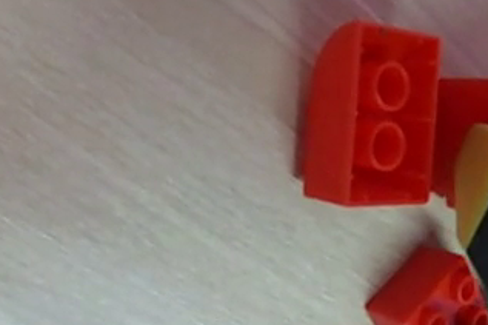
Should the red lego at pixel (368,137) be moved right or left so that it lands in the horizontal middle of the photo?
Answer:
left
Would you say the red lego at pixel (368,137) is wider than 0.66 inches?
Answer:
yes
